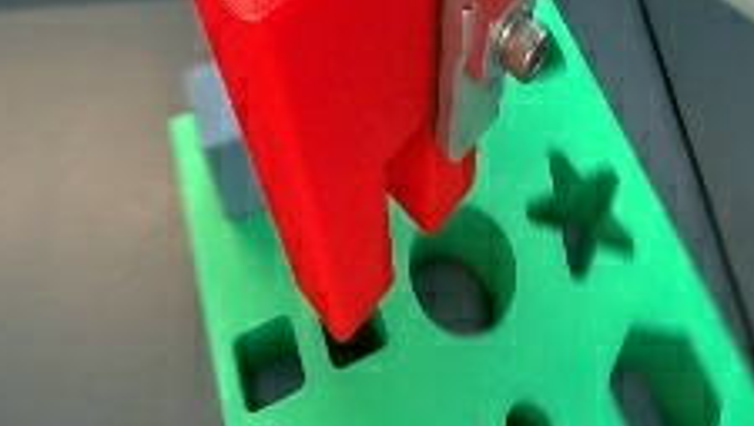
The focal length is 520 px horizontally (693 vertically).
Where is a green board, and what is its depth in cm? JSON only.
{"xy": [604, 420], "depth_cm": 23.2}
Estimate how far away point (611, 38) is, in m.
0.385
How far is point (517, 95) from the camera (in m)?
0.296
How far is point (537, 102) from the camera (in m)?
0.295
